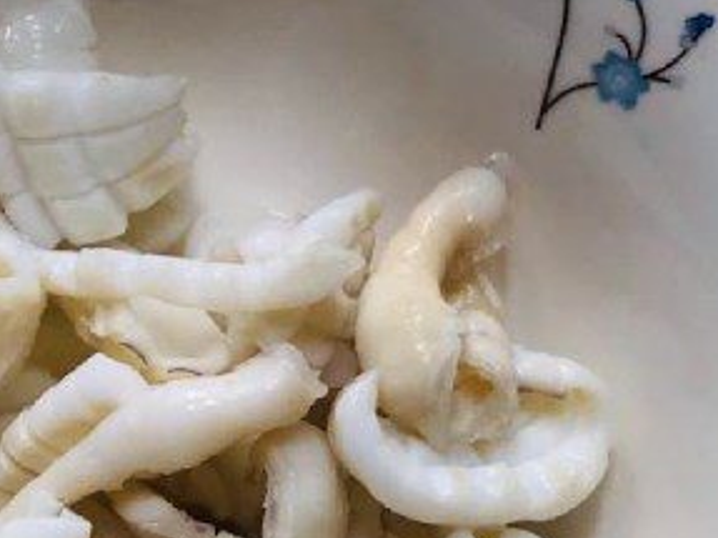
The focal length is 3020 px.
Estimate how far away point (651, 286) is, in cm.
35.5
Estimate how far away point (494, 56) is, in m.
0.36
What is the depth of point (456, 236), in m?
0.36
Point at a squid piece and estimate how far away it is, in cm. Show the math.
Position in the image: (201, 279)
Opposite edges: (41, 276), (346, 279)
Size in the image = √((346 − 41)² + (279 − 276)²) = 305 px
True size ≈ 3.6 cm
Depth = focal length × true size ÷ size in the image = 3020 × 3.6 ÷ 305 = 35.6 cm
